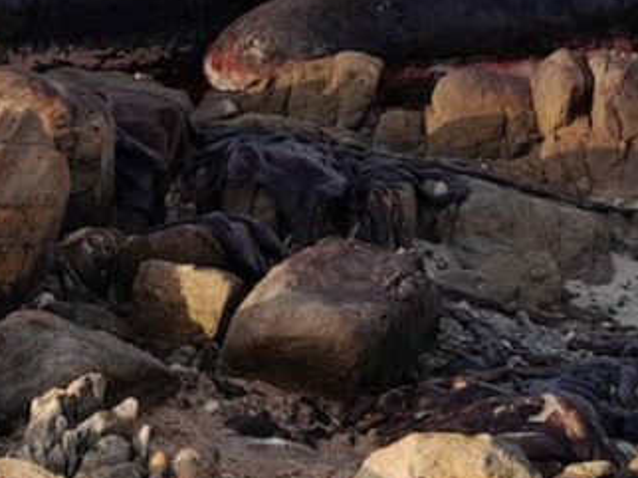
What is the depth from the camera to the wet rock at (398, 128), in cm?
612.9
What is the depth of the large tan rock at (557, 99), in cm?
589.5
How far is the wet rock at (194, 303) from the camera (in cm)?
393.4
